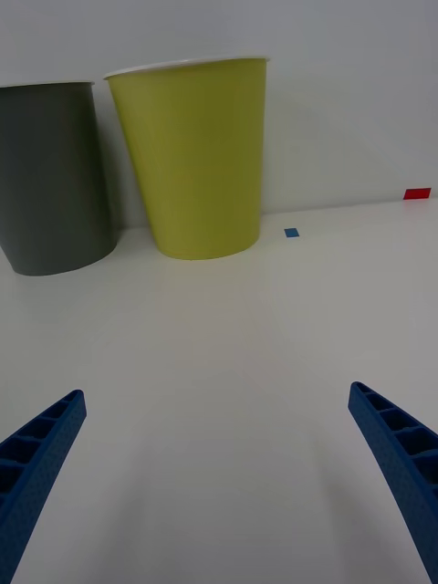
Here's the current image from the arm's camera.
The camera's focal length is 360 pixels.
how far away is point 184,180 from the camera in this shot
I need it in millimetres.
About 436 millimeters.

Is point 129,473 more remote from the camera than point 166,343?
Nope.

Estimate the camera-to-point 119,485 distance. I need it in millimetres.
About 211 millimeters.

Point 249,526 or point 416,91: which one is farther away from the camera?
Point 416,91.

